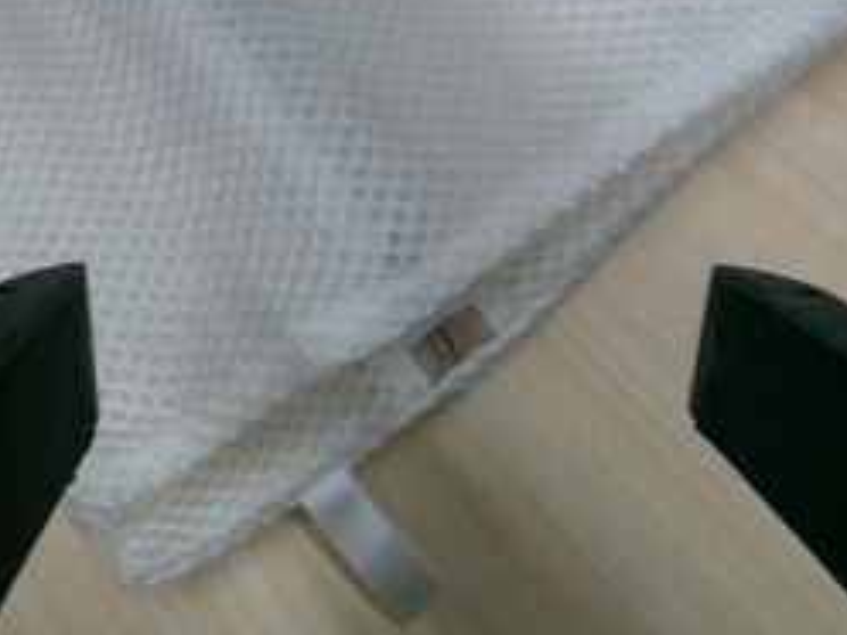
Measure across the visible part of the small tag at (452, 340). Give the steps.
Real size ≈ 1.6 cm
Edges: (421, 366), (483, 317)
Apparent size = √((483 − 421)² + (366 − 317)²) = 79 px
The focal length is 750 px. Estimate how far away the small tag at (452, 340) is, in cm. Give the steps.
Distance from the camera = focal length × real size ÷ apparent size = 750 × 1.6 ÷ 79 = 15.2 cm
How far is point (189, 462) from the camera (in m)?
0.151
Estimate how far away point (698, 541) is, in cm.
13.8
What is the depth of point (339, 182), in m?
0.160
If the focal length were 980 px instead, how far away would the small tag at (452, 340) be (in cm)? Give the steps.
Distance from the camera = focal length × real size ÷ apparent size = 980 × 1.6 ÷ 79 = 19.8 cm
